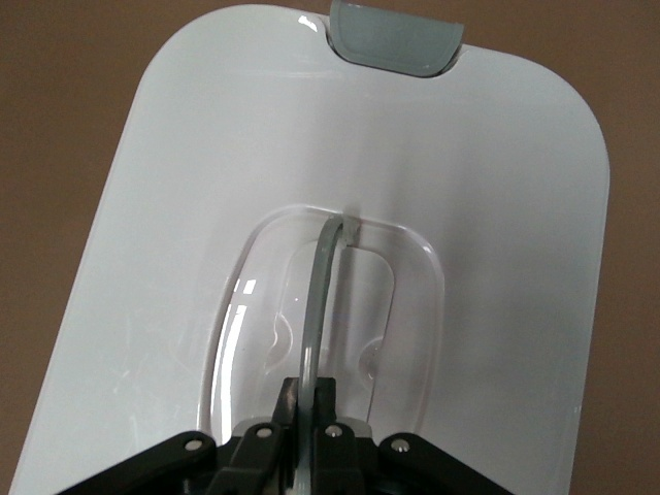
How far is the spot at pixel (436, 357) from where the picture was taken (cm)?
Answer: 17.2 cm
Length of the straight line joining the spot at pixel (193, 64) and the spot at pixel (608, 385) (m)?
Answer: 0.378 m
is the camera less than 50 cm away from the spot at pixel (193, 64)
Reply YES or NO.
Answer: YES
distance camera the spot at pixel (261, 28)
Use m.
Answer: 0.197 m
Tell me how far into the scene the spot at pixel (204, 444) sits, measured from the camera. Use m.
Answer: 0.110 m
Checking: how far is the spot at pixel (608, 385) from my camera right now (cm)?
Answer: 32.3 cm
